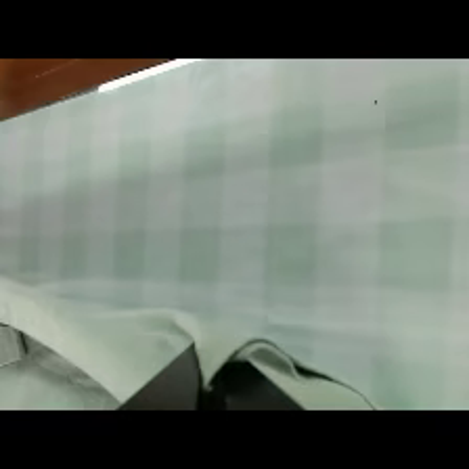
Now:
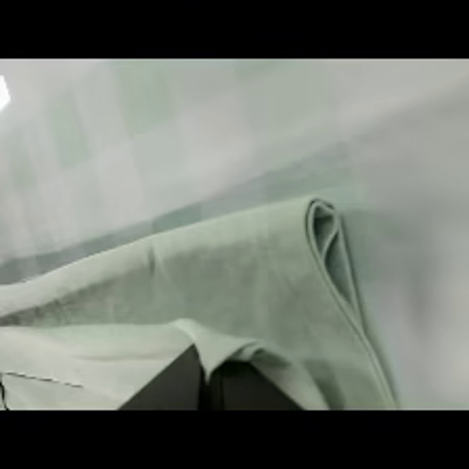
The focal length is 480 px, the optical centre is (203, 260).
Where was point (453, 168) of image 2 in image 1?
out of view
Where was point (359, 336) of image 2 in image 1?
out of view
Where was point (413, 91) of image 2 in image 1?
out of view
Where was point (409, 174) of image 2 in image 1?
out of view
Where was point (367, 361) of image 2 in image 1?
out of view
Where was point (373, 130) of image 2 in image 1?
out of view
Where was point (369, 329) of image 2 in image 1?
out of view
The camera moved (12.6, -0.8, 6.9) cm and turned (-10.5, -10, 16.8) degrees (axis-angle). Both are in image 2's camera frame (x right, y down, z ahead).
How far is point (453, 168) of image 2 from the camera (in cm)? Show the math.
Match in image 1: out of view, so can't triangulate
Depth by eye ≈ 13.9 cm
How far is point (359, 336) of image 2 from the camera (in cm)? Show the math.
Match in image 1: out of view, so can't triangulate
Depth by eye ≈ 17.7 cm
